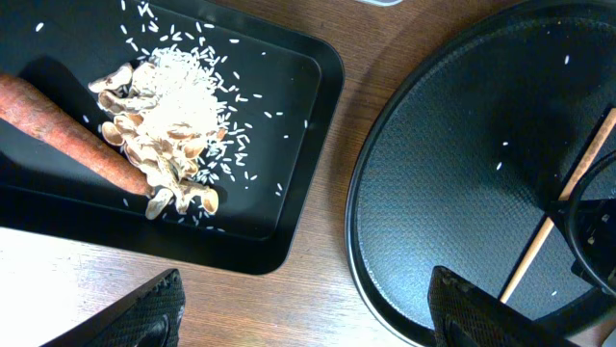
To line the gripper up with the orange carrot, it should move 7.5 inches to the left and 0.7 inches up.
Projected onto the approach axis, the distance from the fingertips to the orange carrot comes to 5.4 inches.
